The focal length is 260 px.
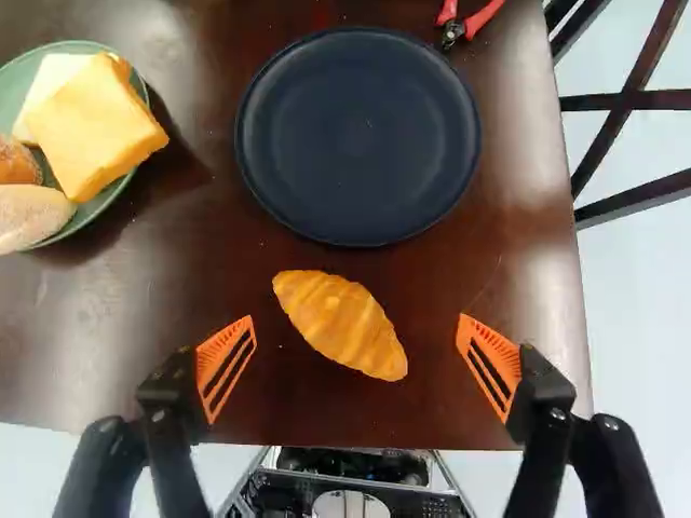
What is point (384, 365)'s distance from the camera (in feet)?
0.719

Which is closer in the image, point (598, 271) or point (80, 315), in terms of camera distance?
point (80, 315)

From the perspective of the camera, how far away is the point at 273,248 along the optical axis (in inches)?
10.61

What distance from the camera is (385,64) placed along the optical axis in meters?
0.301

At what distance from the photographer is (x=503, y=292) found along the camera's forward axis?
0.262 metres

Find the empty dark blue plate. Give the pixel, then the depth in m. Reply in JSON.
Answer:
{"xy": [357, 135], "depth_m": 0.290}

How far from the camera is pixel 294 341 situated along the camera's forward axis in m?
0.253

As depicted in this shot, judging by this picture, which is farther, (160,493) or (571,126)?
(571,126)

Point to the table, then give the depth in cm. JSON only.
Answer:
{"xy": [216, 281], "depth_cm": 26.3}

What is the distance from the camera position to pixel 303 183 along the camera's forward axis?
27.8 centimetres

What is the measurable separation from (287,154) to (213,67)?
0.155 meters

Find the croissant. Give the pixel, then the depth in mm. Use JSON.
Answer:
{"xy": [341, 324], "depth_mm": 212}

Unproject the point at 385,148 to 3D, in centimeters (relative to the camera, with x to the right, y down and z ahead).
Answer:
(3.4, -13.5, 28.7)

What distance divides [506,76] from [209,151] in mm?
361

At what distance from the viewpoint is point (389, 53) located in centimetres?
29.8

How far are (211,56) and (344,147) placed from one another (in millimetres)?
208

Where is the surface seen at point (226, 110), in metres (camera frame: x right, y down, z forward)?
(-0.151, -0.184, 0.297)

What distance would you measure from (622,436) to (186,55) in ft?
1.638

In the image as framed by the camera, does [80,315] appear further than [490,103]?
No

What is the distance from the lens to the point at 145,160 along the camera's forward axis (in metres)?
0.286
